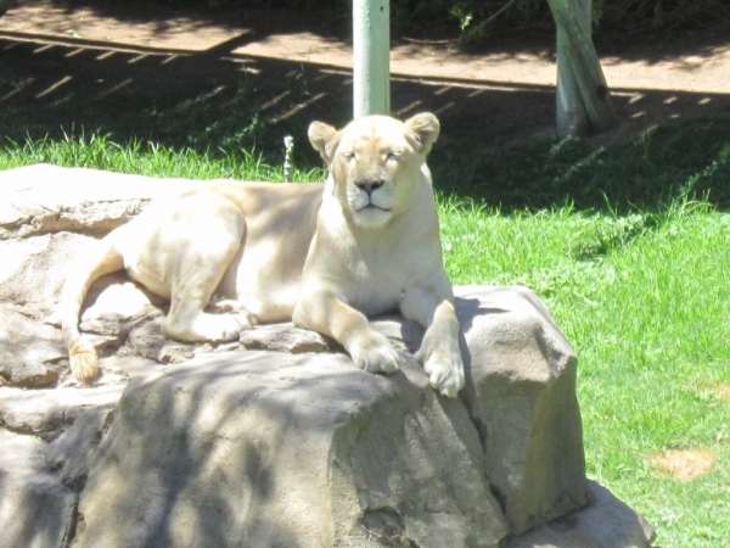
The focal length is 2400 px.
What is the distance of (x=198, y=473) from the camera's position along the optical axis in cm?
728

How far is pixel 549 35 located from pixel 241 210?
14048mm

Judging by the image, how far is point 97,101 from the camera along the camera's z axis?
22141 mm

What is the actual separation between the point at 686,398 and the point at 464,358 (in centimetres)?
408

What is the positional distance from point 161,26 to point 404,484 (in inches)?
750

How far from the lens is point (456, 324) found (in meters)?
8.27

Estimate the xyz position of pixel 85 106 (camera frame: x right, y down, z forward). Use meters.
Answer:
(-2.55, -1.53, 21.95)

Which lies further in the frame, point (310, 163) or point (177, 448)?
point (310, 163)

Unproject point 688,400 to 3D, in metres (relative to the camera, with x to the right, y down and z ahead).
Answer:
(1.63, 0.63, 12.09)

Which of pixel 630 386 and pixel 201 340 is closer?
pixel 201 340

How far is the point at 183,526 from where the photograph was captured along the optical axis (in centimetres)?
721

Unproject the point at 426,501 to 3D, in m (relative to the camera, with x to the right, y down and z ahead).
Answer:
(0.19, 0.71, 7.54)

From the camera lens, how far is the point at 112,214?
11.0 m

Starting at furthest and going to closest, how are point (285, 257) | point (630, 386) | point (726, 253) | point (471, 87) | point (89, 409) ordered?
1. point (471, 87)
2. point (726, 253)
3. point (630, 386)
4. point (285, 257)
5. point (89, 409)

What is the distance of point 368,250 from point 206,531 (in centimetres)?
201

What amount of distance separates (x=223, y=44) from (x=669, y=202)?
28.5 ft

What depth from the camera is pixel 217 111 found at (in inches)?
845

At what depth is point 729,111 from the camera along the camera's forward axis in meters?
19.9

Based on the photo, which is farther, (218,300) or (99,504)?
(218,300)

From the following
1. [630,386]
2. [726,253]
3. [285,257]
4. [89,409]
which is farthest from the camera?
[726,253]

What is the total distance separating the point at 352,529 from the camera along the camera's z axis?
6949 mm

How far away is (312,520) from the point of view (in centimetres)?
692

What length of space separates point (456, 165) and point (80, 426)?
11.1 m
